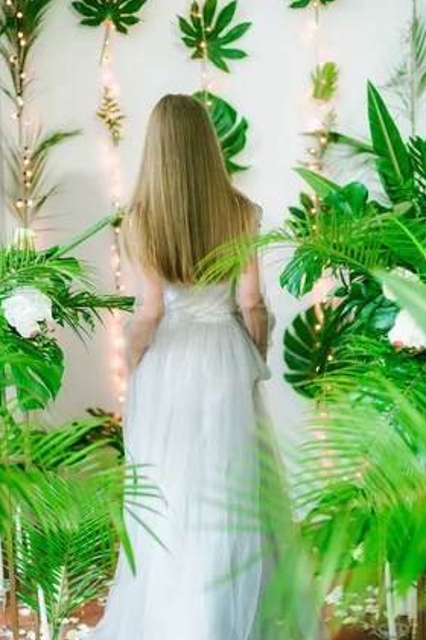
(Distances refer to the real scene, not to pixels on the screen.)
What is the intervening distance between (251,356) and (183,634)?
80cm

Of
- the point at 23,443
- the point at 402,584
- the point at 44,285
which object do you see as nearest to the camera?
the point at 402,584

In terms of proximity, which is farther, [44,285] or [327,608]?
[327,608]

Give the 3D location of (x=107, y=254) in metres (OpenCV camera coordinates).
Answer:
(-0.46, -0.28, 4.39)

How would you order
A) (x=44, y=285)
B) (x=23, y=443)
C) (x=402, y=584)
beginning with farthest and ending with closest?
1. (x=44, y=285)
2. (x=23, y=443)
3. (x=402, y=584)

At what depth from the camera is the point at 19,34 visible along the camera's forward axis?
167 inches

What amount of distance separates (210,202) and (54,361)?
0.59 metres

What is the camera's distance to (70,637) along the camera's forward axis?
3266 mm

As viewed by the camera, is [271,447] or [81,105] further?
[81,105]

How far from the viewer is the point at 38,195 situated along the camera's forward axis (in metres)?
4.35

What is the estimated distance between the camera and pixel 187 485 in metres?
2.80

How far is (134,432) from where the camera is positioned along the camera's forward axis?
3.00 m

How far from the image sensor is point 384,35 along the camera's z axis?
417 cm

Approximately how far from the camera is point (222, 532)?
2.76 meters

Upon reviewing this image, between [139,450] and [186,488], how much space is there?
23cm

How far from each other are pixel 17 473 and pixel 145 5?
3167 millimetres

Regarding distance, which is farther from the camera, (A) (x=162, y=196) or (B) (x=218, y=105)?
(B) (x=218, y=105)

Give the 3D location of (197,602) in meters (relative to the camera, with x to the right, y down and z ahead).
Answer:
(-0.04, 0.76, 2.70)

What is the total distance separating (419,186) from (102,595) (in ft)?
6.33

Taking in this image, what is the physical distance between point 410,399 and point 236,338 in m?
1.30

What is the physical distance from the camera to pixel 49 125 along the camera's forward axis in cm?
433

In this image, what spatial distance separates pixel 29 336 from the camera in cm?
255

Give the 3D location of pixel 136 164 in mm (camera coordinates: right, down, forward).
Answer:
(-327, -661, 4333)
